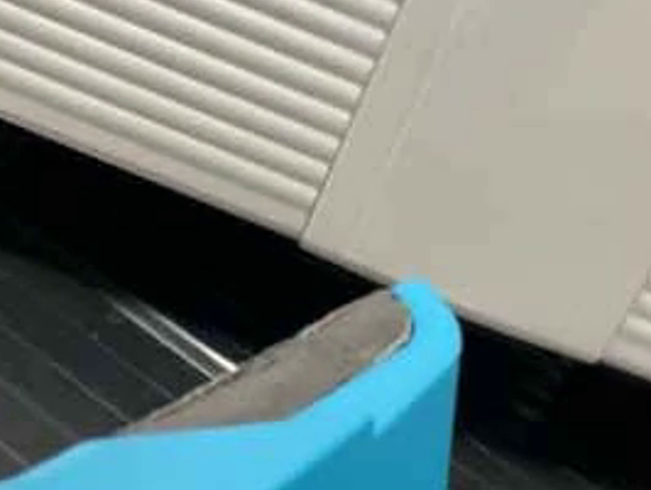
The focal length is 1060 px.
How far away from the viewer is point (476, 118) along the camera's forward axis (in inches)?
10.12

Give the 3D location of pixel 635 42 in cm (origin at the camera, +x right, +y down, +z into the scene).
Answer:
(7.1, -4.6, 24.3)

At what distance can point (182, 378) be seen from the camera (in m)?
0.25

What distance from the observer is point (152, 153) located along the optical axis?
273 millimetres

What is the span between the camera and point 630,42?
0.799ft

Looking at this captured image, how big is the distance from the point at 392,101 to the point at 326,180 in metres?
0.03

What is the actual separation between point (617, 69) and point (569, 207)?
0.121ft

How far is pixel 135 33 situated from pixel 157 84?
14 mm

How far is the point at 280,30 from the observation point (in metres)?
0.25

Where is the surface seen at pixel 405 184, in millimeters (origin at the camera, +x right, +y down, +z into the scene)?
(20, -15, 268)

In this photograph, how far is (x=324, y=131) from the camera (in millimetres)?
264

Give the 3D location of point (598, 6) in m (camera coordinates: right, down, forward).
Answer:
(0.062, -0.054, 0.240)

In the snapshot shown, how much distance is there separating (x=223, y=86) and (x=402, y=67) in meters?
0.04

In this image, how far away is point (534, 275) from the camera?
0.28 m

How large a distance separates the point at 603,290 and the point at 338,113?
0.08 meters

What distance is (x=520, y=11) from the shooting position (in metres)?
0.24

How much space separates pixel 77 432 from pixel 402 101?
0.353 ft

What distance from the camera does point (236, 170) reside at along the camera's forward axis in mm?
271
